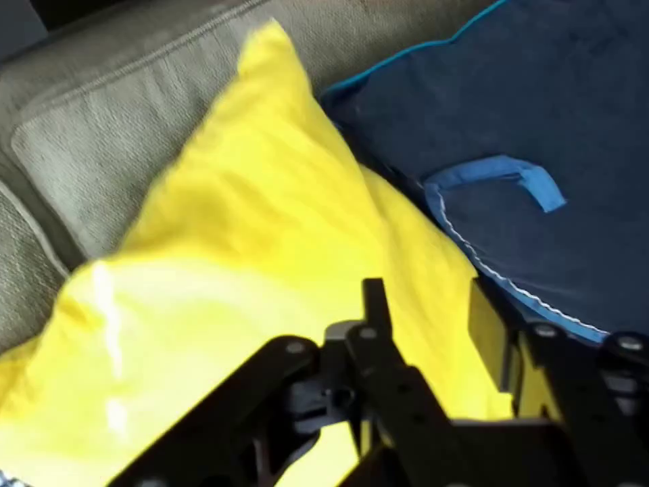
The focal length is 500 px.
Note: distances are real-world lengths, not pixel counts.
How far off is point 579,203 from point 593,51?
0.305 ft

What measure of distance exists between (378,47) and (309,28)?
63 millimetres

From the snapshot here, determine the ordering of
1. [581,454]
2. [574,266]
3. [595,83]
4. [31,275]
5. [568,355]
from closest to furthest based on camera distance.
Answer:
1. [581,454]
2. [568,355]
3. [595,83]
4. [574,266]
5. [31,275]

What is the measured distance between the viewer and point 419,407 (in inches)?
3.58

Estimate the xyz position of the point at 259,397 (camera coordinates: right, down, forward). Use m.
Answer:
(-0.013, 0.032, 0.102)

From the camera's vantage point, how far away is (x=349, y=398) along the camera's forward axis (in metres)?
0.120

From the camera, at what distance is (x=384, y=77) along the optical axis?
1.230 feet

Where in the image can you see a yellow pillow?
(256, 224)

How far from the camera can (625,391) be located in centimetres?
11.2

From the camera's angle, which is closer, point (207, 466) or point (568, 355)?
point (207, 466)

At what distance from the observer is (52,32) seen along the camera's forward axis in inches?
26.78

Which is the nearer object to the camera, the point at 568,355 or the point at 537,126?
the point at 568,355

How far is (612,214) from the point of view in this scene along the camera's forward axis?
0.313 metres

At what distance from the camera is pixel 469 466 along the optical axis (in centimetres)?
7.4

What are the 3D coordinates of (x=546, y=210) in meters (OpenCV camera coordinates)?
(0.151, -0.023, 0.332)

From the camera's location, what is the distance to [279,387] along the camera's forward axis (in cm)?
10.6

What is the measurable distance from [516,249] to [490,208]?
1.52 inches

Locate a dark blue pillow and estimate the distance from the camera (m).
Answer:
[635, 134], 0.284 m

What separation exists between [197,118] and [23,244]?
176 millimetres
